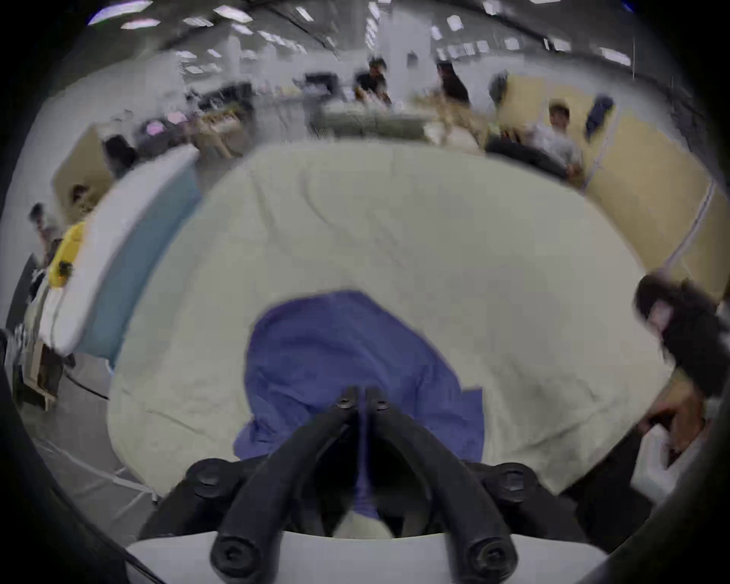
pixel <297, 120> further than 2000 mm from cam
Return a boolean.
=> False
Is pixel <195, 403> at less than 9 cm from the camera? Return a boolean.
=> False
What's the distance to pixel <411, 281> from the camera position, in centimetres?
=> 32.6
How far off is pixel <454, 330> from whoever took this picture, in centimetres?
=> 28.4
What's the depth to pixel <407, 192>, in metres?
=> 0.469
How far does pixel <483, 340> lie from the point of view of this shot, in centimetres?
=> 27.5
